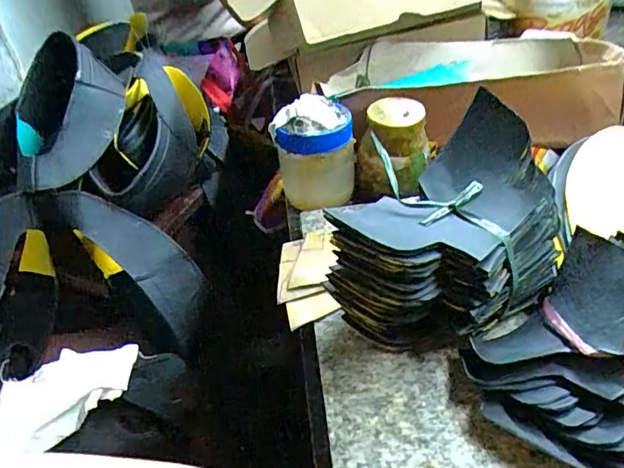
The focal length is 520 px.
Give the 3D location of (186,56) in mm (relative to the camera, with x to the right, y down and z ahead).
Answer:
(-305, -430, 1264)

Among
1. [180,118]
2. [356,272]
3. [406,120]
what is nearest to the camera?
[356,272]

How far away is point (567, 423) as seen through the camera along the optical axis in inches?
11.58

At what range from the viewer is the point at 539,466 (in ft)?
0.977

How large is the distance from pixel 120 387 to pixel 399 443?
357mm

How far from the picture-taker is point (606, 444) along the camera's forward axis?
27.2 centimetres

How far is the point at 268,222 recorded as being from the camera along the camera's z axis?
2.071 ft

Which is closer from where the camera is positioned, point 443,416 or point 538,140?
point 443,416

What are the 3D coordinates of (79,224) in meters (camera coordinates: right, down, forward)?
(-0.295, -0.012, 0.662)

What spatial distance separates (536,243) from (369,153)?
0.688 ft

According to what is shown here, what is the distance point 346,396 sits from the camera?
344mm

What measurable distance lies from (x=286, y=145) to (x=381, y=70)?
26.7 cm

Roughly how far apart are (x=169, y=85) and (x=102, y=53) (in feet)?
0.460

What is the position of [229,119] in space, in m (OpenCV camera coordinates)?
(-0.180, -0.249, 1.139)

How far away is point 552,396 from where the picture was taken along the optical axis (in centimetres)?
30.7

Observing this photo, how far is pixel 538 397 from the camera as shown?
30.8cm

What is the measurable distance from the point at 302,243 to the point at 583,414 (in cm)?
25.0

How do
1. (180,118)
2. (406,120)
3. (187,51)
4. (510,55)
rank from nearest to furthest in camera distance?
1. (406,120)
2. (510,55)
3. (180,118)
4. (187,51)

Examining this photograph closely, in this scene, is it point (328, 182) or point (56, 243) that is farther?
point (56, 243)

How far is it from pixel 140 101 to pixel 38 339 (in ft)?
1.429

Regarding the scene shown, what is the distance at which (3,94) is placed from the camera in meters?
1.007

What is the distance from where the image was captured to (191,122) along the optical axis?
36.39 inches

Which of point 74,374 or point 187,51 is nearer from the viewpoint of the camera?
point 74,374
